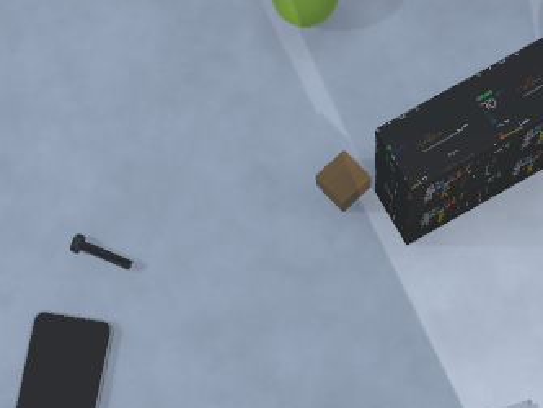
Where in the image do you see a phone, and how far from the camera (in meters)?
(57, 399), 1.543 meters

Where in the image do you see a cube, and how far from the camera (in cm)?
(343, 180), 154.7 cm

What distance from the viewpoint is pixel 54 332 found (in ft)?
5.110

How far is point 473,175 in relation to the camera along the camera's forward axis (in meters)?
1.434

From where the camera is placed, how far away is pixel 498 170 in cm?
147.0

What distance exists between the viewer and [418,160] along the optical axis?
1366 mm

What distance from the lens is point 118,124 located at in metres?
1.610

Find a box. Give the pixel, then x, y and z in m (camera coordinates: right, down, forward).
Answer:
(475, 139), at (0.167, -0.053, 1.368)

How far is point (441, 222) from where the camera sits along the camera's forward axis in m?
1.552

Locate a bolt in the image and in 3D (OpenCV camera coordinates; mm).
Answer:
(98,252), at (-159, 45, 1570)
